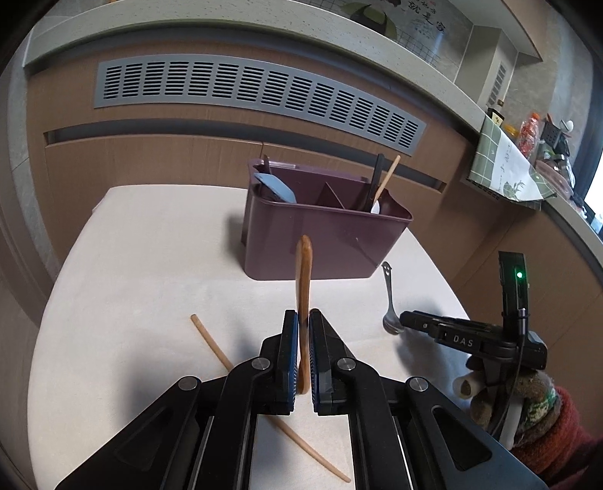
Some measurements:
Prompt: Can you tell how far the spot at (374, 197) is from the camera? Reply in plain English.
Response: 290 mm from the camera.

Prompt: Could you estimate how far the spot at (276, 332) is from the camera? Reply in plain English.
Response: About 215 mm.

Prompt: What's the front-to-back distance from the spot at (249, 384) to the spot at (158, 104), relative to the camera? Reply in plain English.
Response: It's 191 mm farther away.

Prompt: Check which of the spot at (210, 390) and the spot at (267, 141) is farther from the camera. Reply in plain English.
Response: The spot at (267, 141) sits farther back.

